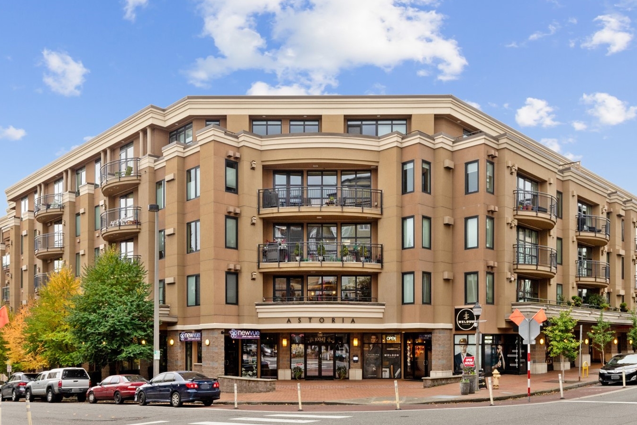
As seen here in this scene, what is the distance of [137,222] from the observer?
42.4 m

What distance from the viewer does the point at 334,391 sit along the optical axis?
30.5 m

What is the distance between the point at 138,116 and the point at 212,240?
1224cm

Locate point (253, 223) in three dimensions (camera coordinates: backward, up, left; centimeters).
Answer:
(-3832, -60, 357)

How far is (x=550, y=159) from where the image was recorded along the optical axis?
43.6 m

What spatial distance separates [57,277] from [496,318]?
1090 inches

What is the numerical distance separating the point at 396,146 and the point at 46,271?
33.3 m

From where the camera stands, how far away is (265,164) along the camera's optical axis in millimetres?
39014

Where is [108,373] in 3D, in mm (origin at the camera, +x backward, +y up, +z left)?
(-43532, -10123, 13240)

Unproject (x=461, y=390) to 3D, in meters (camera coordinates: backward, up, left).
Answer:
(-26.96, -6.94, -5.59)

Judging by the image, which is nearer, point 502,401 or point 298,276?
point 502,401

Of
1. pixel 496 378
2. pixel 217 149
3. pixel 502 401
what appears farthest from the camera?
pixel 217 149

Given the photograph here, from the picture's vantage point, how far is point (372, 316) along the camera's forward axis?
37225 mm

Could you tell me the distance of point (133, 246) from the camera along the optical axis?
43987 mm

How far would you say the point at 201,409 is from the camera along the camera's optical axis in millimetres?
24865

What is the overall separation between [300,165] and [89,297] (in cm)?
1371

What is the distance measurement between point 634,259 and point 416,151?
2939cm

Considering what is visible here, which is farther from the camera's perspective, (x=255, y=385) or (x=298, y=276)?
(x=298, y=276)

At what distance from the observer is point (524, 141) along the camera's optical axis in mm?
49424

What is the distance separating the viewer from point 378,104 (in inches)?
1596

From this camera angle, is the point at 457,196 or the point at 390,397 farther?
the point at 457,196

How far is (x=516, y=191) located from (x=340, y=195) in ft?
32.4

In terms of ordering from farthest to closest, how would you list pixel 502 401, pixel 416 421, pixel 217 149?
pixel 217 149 > pixel 502 401 > pixel 416 421
